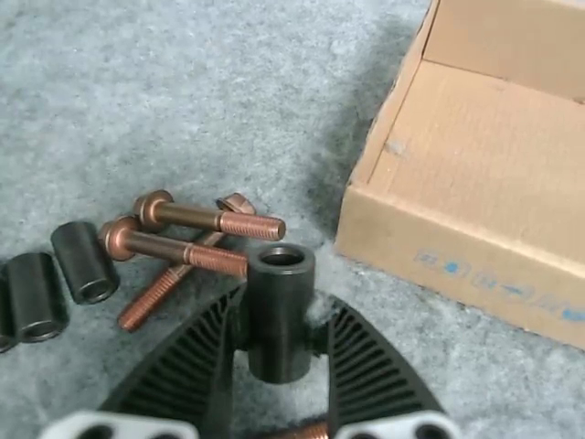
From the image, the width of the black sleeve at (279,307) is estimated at 2 cm.
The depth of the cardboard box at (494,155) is 22 cm.
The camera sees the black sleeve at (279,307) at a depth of 11 cm.
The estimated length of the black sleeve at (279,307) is 4 cm.
